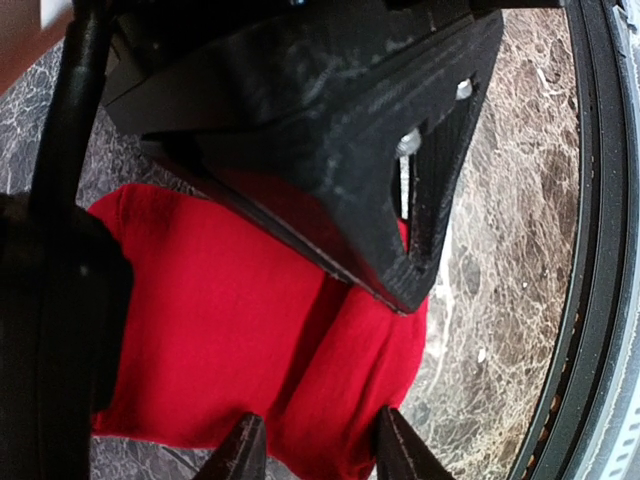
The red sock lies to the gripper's left.
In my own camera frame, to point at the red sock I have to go up.
